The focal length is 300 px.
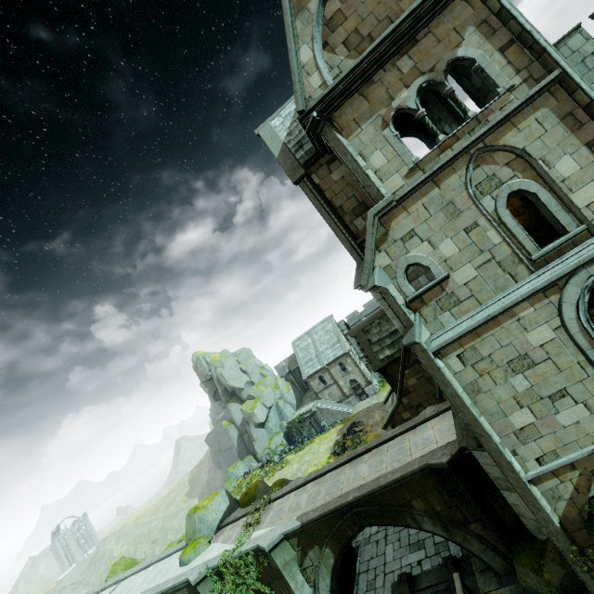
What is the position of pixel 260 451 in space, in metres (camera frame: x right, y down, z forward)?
(-5.65, 23.84, 45.81)

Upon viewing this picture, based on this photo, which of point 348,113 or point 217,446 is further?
point 217,446

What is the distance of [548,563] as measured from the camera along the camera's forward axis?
9594mm

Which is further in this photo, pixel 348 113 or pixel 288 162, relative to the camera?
pixel 288 162

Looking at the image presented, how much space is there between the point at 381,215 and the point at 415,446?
10851mm

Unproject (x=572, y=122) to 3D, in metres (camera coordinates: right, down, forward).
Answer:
(7.60, -4.81, 8.20)

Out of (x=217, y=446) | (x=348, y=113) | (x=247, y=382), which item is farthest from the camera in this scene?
(x=217, y=446)

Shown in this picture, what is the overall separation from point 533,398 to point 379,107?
33.2ft

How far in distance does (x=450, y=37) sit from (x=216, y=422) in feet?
247

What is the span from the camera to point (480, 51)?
8695 mm

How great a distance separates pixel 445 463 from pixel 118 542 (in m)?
82.5

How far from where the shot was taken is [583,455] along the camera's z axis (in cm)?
832

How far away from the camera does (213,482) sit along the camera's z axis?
67.2 metres

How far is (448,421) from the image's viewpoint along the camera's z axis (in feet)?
45.9

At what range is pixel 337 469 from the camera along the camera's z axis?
1675 cm

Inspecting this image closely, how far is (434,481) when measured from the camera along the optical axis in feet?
39.4

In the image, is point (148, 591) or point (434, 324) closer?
point (434, 324)

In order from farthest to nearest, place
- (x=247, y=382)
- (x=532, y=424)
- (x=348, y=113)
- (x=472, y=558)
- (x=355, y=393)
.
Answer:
(x=247, y=382) > (x=355, y=393) > (x=472, y=558) > (x=348, y=113) > (x=532, y=424)

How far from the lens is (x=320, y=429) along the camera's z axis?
147 feet

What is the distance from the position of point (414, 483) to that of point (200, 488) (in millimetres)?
75376

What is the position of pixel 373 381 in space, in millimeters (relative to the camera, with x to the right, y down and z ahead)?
(11569, 12831, 44875)

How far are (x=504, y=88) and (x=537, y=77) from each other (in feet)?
2.78

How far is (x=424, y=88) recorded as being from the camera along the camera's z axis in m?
9.27
